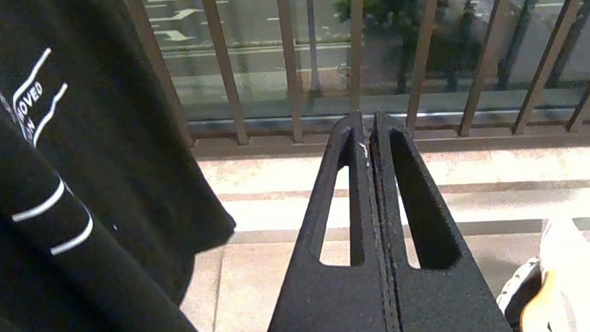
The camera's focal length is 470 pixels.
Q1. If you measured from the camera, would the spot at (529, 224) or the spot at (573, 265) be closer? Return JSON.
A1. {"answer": "spot at (573, 265)"}

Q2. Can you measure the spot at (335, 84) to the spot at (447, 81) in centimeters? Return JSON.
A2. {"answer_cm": 23.3}

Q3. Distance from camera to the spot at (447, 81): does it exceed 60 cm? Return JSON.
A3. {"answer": true}

